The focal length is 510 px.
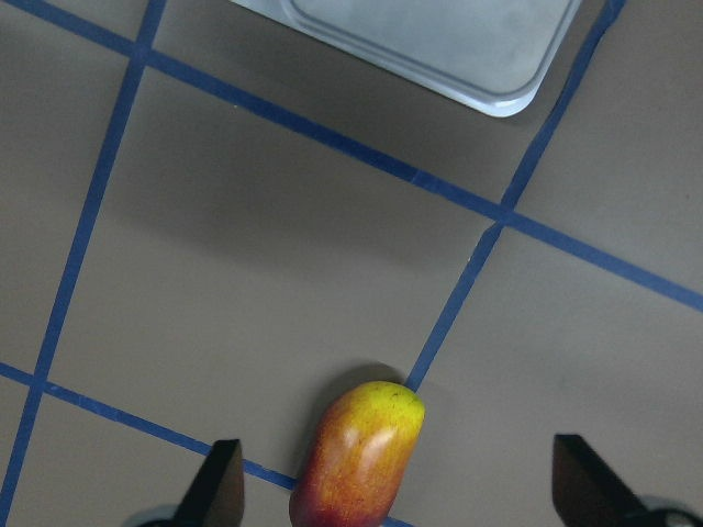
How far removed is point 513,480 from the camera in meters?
0.358

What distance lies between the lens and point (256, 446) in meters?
0.359

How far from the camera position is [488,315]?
0.331 m

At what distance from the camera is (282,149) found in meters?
0.311

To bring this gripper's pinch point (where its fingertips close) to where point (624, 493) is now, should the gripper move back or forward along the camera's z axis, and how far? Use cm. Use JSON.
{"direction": "back", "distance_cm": 4.9}

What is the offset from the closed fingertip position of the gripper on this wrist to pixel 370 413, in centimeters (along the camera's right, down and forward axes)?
(-0.3, 3.0, 14.1)

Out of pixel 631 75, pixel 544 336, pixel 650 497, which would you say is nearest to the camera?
pixel 631 75

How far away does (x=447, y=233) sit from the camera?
320 mm

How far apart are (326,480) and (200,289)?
0.144 metres

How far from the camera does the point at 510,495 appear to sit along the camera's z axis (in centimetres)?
36.1

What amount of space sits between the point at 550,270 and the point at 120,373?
295 millimetres

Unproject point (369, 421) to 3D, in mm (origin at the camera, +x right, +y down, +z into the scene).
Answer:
(9, 92, 300)

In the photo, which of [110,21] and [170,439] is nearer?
[110,21]

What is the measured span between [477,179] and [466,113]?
4.0cm

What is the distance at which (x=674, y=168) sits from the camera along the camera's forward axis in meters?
0.306

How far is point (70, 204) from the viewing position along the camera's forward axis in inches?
12.73

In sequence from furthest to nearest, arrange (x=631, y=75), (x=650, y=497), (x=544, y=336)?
(x=650, y=497)
(x=544, y=336)
(x=631, y=75)

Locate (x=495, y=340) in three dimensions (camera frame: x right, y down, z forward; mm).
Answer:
(93, 50, 335)

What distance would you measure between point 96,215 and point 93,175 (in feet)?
0.084

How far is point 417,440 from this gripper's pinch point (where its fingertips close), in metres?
0.206

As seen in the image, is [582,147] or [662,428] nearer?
[582,147]

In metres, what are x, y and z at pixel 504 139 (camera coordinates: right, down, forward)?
(0.090, -0.075, 0.305)

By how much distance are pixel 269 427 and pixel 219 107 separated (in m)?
0.215

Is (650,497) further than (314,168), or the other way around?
(650,497)

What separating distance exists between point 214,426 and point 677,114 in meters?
0.356

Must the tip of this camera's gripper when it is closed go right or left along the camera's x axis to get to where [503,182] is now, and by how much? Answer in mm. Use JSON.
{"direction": "right", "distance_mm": 79}

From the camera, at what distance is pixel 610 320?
329 mm
